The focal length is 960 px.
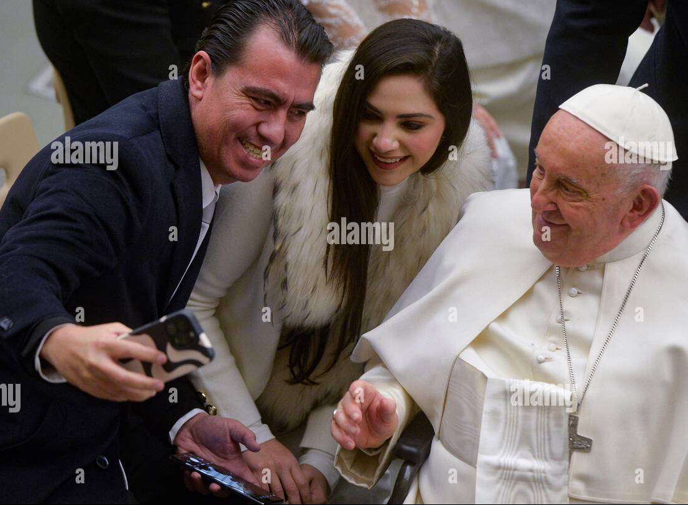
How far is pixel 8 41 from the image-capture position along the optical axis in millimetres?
5442

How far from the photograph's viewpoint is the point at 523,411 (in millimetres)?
2245

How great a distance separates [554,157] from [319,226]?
0.66m

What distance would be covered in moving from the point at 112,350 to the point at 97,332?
0.05 metres

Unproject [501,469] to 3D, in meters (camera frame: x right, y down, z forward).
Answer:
(0.37, 0.51, 2.24)

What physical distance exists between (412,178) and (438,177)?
0.07 meters

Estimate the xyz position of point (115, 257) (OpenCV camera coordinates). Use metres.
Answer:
(-0.48, 0.01, 2.04)

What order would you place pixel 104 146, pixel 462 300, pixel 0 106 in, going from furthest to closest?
pixel 0 106
pixel 462 300
pixel 104 146

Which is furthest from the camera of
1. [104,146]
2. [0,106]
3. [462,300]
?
[0,106]

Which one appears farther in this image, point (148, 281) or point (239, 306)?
point (239, 306)

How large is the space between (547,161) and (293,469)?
3.57 ft

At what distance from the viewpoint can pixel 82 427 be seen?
7.24ft

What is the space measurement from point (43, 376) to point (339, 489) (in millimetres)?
1196

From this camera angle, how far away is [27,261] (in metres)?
1.81

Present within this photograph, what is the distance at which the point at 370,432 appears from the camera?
2328 mm

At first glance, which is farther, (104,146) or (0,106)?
(0,106)

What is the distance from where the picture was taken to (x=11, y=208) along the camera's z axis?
2131 mm

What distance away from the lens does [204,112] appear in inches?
88.4

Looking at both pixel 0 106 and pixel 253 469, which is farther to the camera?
pixel 0 106

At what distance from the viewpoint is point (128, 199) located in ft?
6.71

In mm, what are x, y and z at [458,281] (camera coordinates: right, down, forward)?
(295, 73, 2458)

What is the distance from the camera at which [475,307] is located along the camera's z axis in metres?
2.42

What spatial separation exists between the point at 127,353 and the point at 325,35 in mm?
1093
